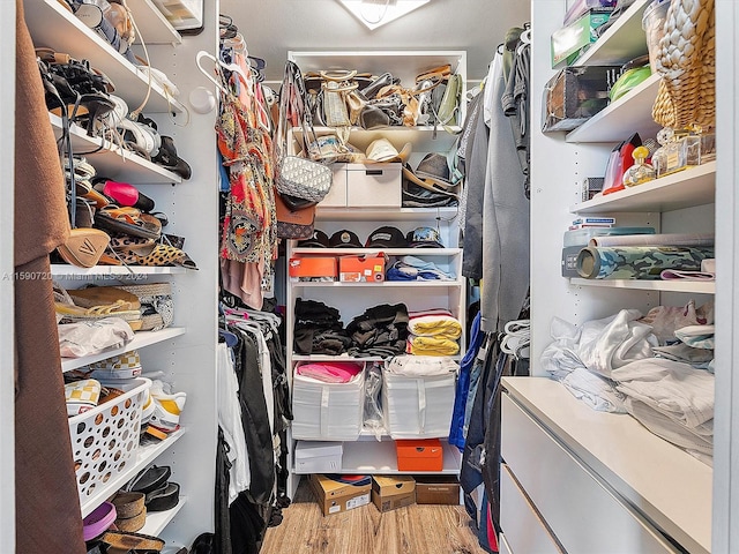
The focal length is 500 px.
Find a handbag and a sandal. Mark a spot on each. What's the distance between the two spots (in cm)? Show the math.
Handbag: at (297, 165), depth ≈ 195.1 cm
Sandal: at (158, 257), depth ≈ 131.3 cm
Difference across the image ≈ 47.3 cm
Depth difference = 195.1 - 131.3 = 63.8 cm
Total distance = √(difference across the image² + depth difference²) = √(47.3² + 63.8²) = 79.4 cm
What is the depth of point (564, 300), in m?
1.468
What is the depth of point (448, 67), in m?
2.301
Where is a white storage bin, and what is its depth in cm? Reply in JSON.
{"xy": [107, 436], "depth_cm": 110.8}
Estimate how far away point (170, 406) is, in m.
1.417
